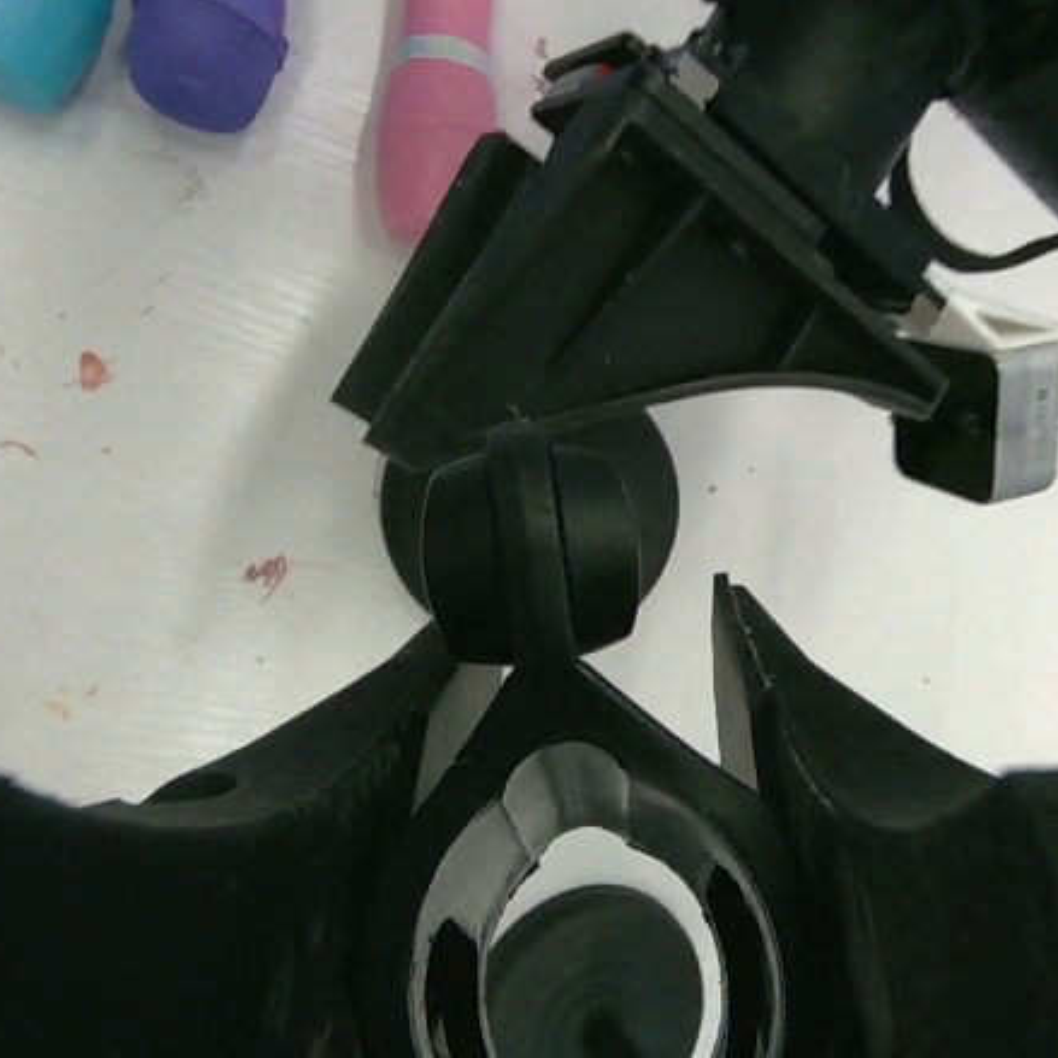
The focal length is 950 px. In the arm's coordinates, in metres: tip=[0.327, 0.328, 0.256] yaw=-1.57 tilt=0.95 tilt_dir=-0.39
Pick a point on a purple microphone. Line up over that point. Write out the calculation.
Purple microphone: pixel (210, 3)
Going straight down, the gripper lands at: (337, 527)
Error right in the image ≈ -0.045 m
Error up in the image ≈ 0.172 m
Image right, in the arm's axes = (cos(yaw), sin(yaw)) = (cos(-1.57), sin(-1.57)) = (0.001, -1.000)
Image up, in the arm's axes = (-sin(yaw), cos(yaw)) = (1.000, 0.001)
Move = error right × image right + error up × image up = -0.045 × (0.001, -1.000) + 0.172 × (1.000, 0.001) = (0.172, 0.045) m
Goal = tip + move = (0.327, 0.328) + (0.172, 0.045) = (0.499, 0.373) m
Length of the move = √(0.172² + 0.045²) = 0.178 m
Lined up already (within 0.02 m)? 0.178 ≥ 0.02, so no
